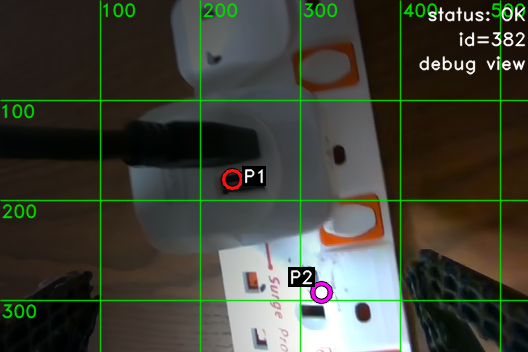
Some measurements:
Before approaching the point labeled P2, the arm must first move three centimetres right and two centimetres down.
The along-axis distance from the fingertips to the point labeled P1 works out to one centimetre.
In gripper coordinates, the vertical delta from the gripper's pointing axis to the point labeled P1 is three centimetres up.
